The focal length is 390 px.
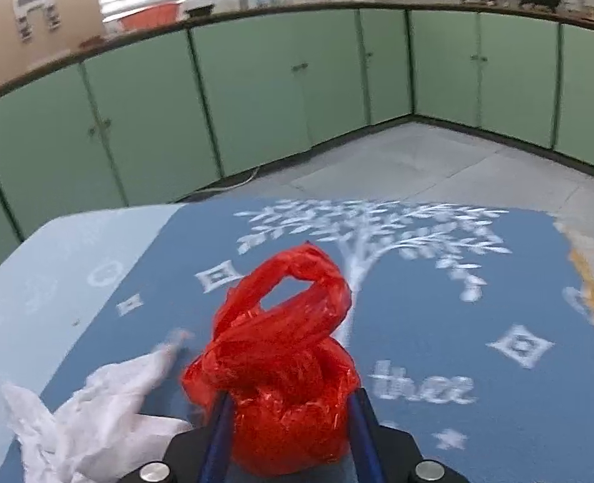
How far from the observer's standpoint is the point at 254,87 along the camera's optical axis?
5.236 ft

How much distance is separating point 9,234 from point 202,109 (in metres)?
0.912

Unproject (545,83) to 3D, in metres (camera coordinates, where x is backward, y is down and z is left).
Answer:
(-1.533, -0.855, -1.239)

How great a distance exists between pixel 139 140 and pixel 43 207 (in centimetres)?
45.0

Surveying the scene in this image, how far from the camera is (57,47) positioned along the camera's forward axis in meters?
1.193

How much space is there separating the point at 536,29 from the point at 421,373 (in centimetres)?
205.6

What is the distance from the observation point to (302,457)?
107 mm

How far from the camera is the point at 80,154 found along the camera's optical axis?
1249mm

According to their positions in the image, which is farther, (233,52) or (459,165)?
(459,165)

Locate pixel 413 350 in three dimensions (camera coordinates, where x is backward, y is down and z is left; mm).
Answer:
(-178, 52, -58)

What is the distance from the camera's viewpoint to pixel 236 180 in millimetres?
1748

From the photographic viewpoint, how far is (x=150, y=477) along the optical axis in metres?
0.065

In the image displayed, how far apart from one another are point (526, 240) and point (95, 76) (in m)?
1.430

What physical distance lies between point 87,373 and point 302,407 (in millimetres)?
153

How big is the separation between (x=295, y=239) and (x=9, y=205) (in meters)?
1.352

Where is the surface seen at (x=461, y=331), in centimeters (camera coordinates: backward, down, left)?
(-18.3, 4.4, -8.6)

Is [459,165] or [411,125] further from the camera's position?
[411,125]

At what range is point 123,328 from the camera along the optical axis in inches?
8.73

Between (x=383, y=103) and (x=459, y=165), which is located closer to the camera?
(x=459, y=165)

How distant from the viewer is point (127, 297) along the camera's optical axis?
0.819 ft

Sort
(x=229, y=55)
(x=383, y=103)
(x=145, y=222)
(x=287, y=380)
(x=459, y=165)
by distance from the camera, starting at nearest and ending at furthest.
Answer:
(x=287, y=380)
(x=145, y=222)
(x=229, y=55)
(x=459, y=165)
(x=383, y=103)

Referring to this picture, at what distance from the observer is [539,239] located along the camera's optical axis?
24.1cm

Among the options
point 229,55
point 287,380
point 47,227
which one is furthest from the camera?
point 229,55
